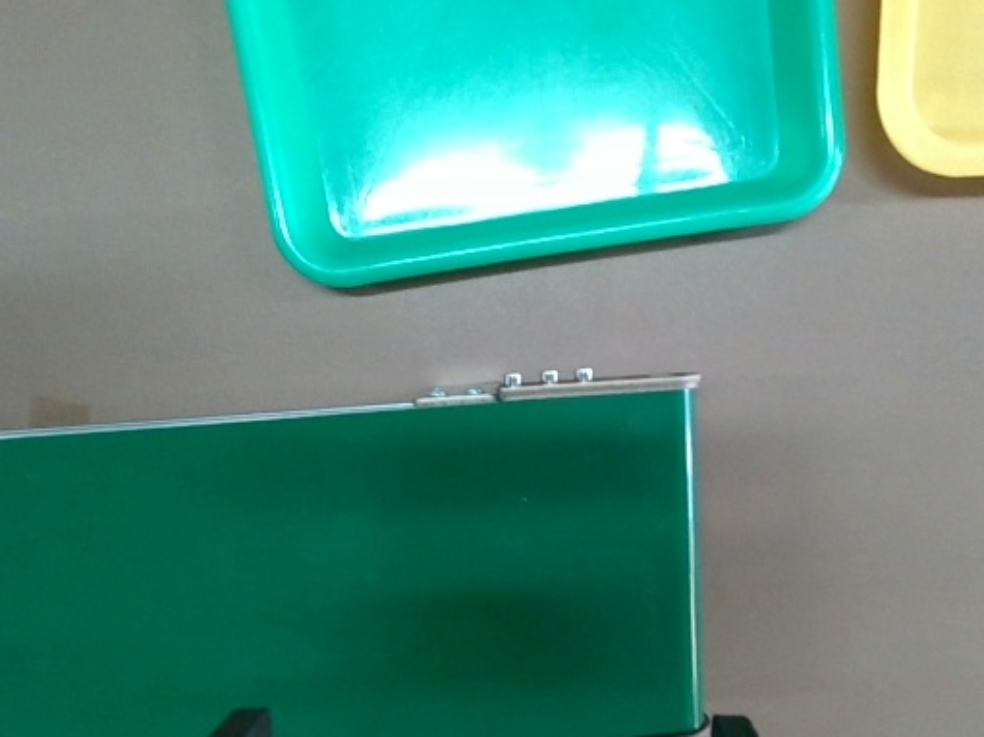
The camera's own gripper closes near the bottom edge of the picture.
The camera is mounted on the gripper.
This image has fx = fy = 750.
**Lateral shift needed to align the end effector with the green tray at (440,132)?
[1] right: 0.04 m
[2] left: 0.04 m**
[2]

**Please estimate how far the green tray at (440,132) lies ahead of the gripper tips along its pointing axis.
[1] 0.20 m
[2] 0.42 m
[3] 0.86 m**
[1]

